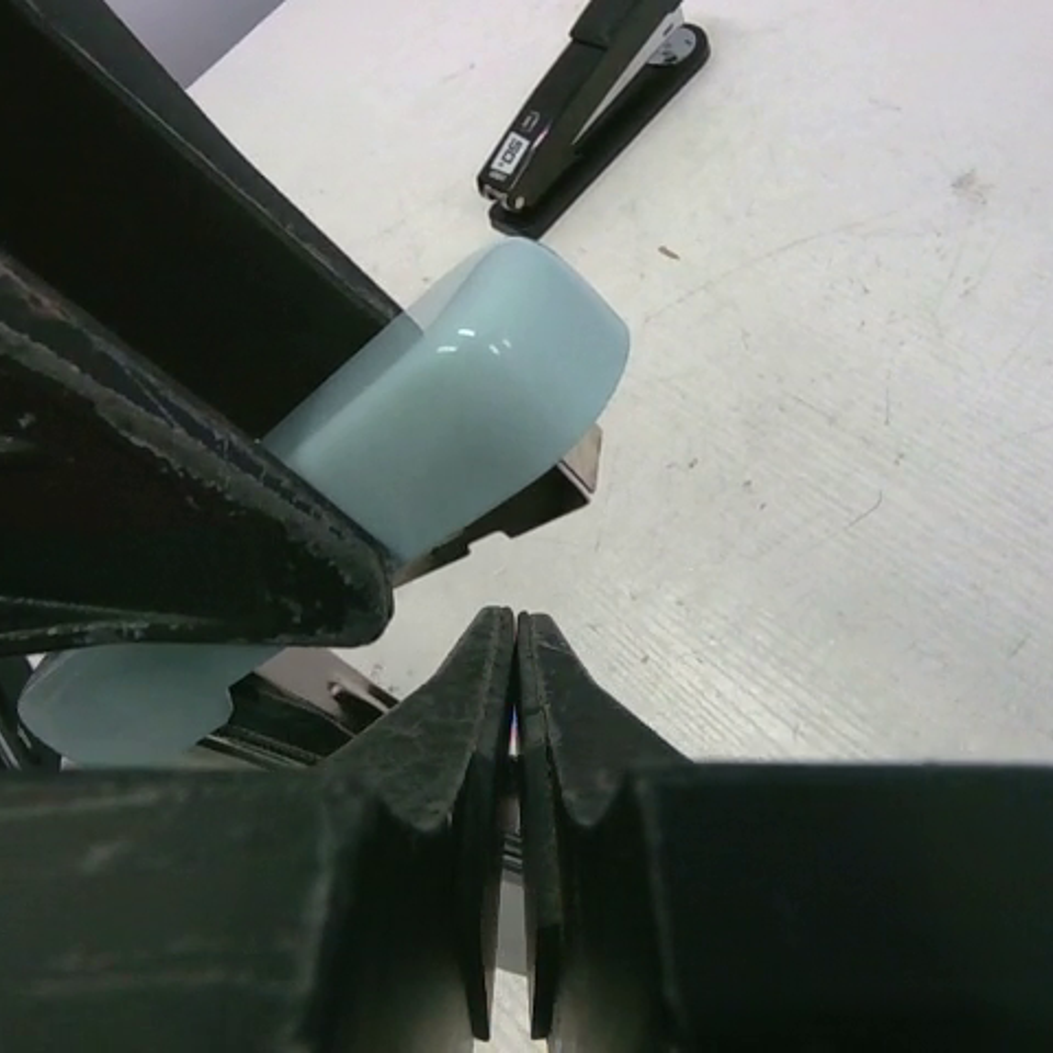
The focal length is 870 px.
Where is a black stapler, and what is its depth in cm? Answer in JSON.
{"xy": [630, 55], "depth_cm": 41.4}
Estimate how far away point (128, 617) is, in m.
0.090
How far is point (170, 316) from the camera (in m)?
0.109
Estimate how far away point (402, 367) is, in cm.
8.1
